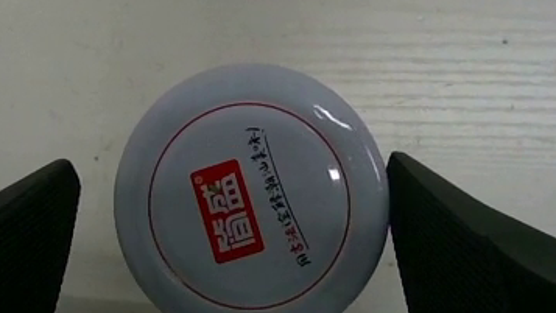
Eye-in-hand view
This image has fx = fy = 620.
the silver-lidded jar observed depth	13.1 centimeters
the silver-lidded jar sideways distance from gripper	0.5 centimeters to the right
